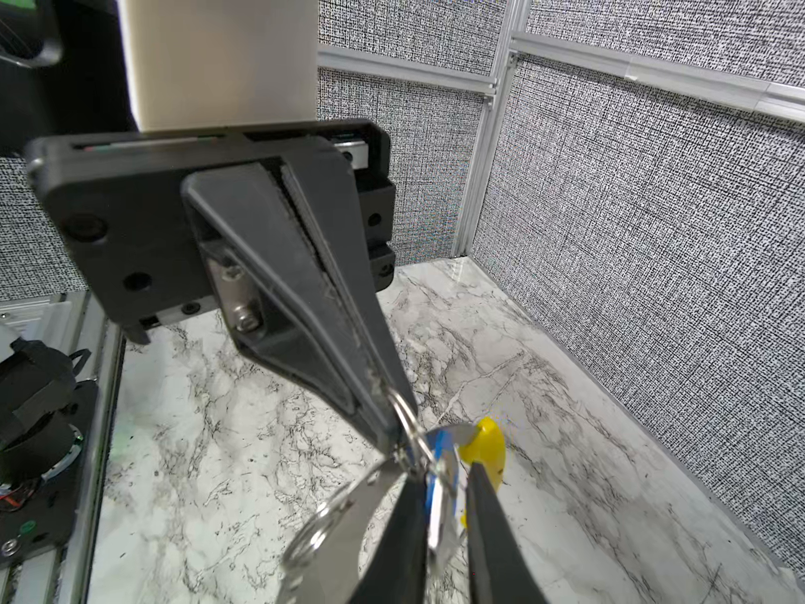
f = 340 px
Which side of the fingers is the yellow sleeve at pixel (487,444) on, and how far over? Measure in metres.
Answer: 0.014 m right
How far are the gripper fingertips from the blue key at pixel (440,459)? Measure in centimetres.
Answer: 1.4 cm
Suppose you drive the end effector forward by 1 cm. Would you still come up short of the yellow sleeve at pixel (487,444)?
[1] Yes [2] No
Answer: 1
